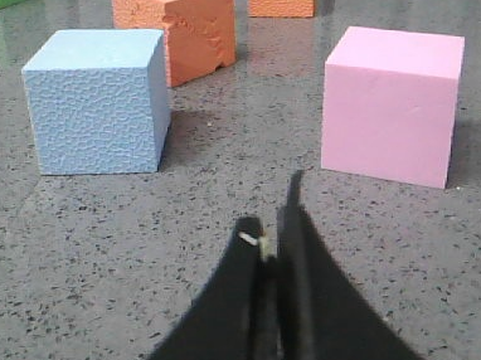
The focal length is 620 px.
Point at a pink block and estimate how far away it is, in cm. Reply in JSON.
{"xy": [390, 81], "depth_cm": 29.0}
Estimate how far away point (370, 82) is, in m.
0.29
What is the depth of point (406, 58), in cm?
30.1
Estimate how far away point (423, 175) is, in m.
0.30
